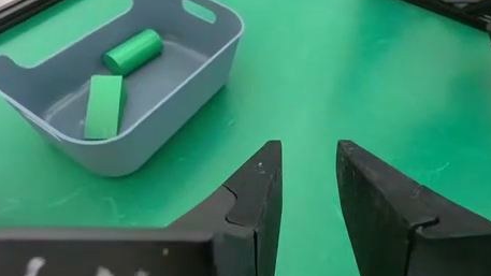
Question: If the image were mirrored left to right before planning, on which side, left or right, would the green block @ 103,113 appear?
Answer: right

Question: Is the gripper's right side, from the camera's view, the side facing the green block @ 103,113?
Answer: no

